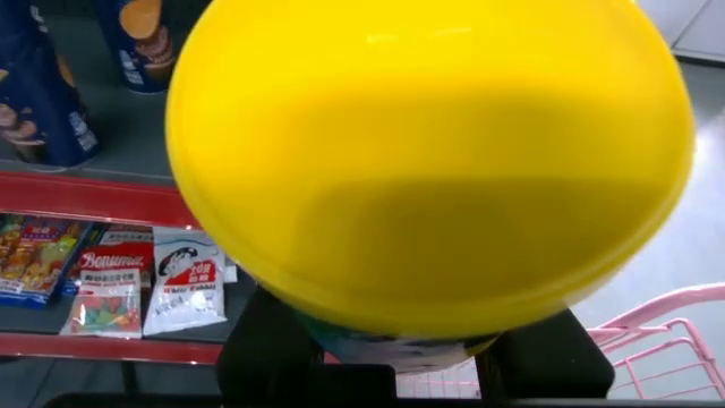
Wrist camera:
- What is the distance between the camera and point (x=20, y=33)? In inches, please. Number only.
= 10.2
- Based on this photo, what's the distance between point (x=58, y=108) and point (x=111, y=299)? In inches, please. Number only.
= 18.7
- depth check: point (x=23, y=57) vs point (x=111, y=299), which is farther
= point (x=111, y=299)
